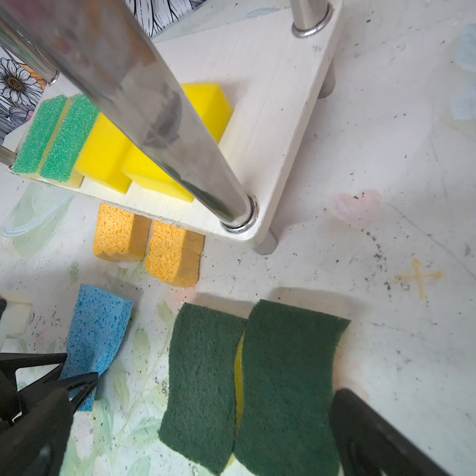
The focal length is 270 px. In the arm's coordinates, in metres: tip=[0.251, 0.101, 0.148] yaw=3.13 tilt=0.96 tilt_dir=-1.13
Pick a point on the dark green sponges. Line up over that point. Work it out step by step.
Dark green sponges: at (280, 370)
Spot straight below the gripper: (285, 381)
Error right in the picture ≈ -0.002 m
Error up in the picture ≈ 0.007 m
Picture right, in the arm's axes = (cos(yaw), sin(yaw)) = (cos(3.13), sin(3.13)) = (-1.000, 0.012)
Picture up, in the arm's axes = (-sin(yaw), cos(yaw)) = (-0.012, -1.000)
Move = error right × picture right + error up × picture up = -0.002 × (-1.000, 0.012) + 0.007 × (-0.012, -1.000) = (0.002, -0.007) m
Goal = tip + move = (0.251, 0.101) + (0.002, -0.007) = (0.253, 0.094) m
Distance to move = √(0.002² + (-0.007)²) = 0.007 m
Lined up before the move (within 0.02 m)? 0.007 < 0.02, so yes
